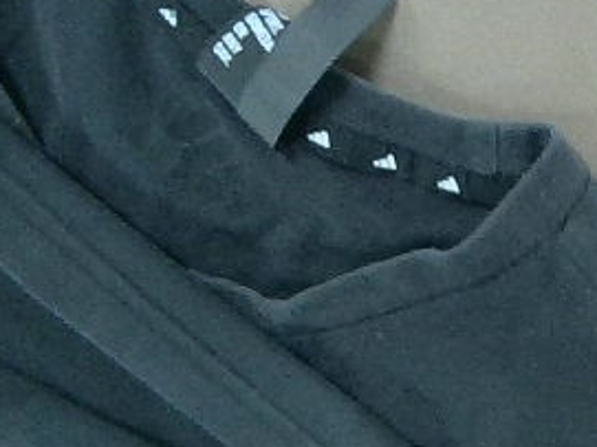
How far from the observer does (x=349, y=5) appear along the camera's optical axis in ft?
0.917

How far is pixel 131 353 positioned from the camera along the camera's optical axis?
0.299 metres

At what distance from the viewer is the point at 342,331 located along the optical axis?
29.3 cm

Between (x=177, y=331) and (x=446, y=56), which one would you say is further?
(x=177, y=331)

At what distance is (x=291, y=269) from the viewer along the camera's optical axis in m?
0.300

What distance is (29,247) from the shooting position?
30.8 centimetres

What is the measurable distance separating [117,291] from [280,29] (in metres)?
0.088

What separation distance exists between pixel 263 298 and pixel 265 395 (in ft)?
0.091

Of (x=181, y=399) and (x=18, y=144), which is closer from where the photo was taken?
(x=181, y=399)

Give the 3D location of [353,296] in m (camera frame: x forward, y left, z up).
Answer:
(0.289, -0.016, -0.020)

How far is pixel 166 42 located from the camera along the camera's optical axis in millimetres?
302

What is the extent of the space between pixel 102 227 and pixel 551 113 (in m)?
0.133

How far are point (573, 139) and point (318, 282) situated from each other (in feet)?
0.276

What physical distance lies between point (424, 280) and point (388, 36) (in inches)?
2.70

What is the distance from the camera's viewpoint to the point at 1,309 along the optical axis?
0.324m

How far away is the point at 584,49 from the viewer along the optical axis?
26.2cm

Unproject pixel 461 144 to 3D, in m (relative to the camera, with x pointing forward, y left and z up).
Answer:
(0.275, -0.044, 0.022)

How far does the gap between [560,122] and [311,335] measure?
0.306 ft

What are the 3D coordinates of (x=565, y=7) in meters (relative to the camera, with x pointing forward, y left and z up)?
(0.262, -0.070, 0.057)

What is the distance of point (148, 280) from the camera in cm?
30.2
